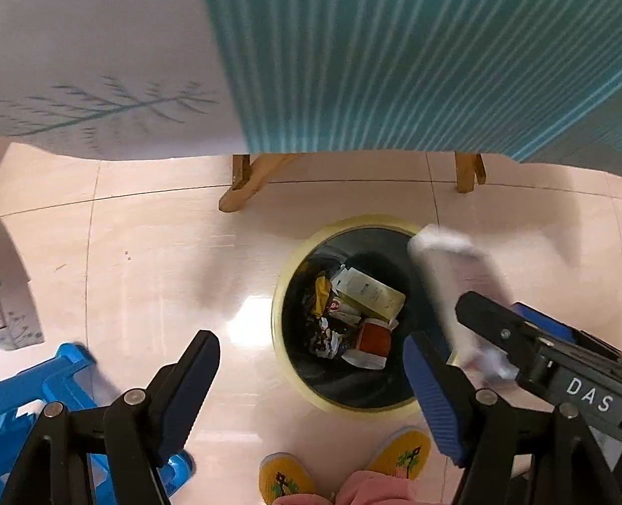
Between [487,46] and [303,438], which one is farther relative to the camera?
[303,438]

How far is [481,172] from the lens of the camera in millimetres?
482

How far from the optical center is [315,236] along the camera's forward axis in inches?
14.55

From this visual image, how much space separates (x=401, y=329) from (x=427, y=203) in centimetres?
28.7

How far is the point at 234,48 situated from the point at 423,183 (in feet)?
2.150

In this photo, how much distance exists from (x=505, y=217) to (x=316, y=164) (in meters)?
0.464

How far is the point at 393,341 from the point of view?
514 mm

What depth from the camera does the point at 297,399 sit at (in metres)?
0.563

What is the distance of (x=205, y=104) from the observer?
0.254 feet

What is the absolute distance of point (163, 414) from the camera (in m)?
0.069

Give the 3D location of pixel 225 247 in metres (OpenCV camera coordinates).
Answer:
(-0.172, -0.011, 0.612)

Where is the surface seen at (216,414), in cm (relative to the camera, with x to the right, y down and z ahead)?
(-19.5, 33.3, 55.2)

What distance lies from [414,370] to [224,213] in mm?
578

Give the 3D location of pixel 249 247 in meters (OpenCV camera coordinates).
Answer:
(-0.123, -0.010, 0.613)

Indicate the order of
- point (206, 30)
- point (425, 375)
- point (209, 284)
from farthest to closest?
point (209, 284) → point (425, 375) → point (206, 30)

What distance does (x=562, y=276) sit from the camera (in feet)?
2.015

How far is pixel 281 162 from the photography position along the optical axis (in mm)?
411

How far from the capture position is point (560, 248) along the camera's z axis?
626 millimetres

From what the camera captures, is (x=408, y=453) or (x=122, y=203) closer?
(x=408, y=453)

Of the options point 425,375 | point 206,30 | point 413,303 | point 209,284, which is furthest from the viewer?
point 209,284

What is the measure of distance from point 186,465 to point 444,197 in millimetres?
814

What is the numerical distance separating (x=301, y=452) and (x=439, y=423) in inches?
23.25

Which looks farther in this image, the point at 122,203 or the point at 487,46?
the point at 122,203
